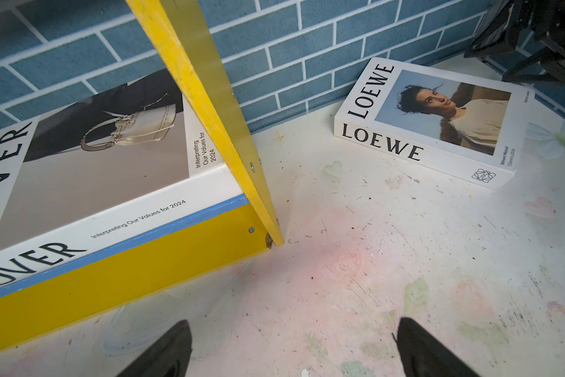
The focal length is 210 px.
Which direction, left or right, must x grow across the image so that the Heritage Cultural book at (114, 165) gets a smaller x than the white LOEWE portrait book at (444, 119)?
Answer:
right
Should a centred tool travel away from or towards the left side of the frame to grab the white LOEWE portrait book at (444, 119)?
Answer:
away from
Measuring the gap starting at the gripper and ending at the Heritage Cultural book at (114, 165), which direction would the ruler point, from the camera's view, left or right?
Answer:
left
